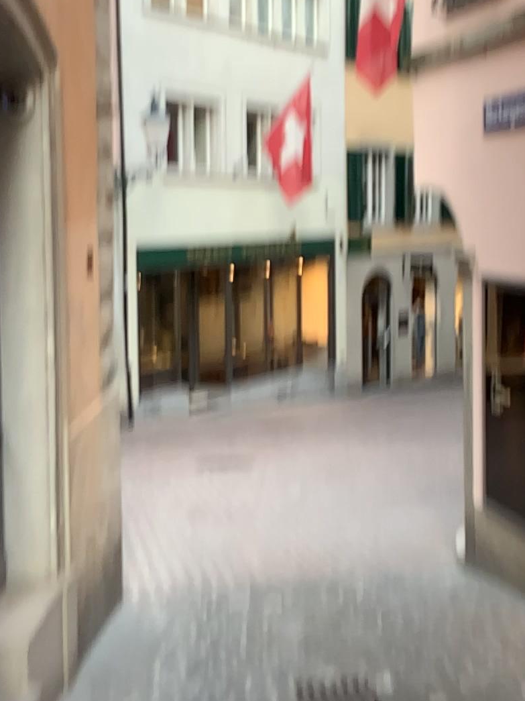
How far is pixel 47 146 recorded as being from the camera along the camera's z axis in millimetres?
4919

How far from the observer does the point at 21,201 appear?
500cm

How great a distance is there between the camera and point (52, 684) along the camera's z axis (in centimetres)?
481

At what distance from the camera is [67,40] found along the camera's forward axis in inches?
194
